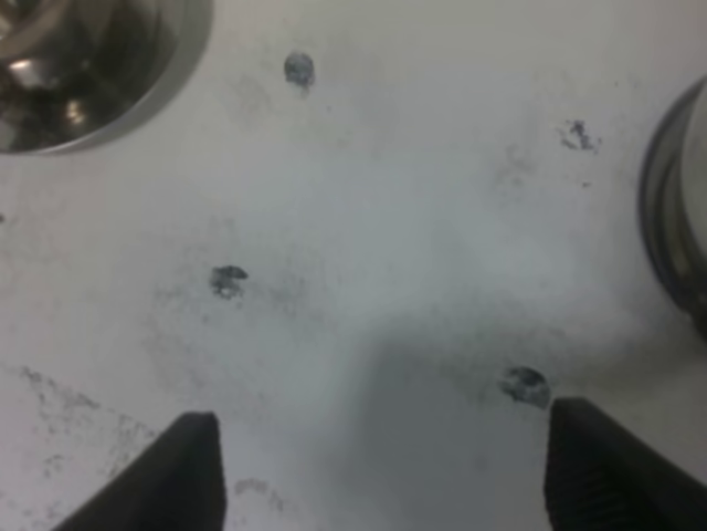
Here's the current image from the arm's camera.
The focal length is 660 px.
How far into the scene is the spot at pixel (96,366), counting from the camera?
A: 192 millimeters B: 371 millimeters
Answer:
A: 192 millimeters
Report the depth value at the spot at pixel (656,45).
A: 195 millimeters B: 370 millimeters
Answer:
A: 195 millimeters
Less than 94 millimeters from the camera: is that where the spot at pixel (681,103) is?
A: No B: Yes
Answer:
A: No
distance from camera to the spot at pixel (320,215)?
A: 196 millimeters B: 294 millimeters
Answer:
A: 196 millimeters
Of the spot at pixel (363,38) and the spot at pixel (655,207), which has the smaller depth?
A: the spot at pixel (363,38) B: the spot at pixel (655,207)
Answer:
B: the spot at pixel (655,207)
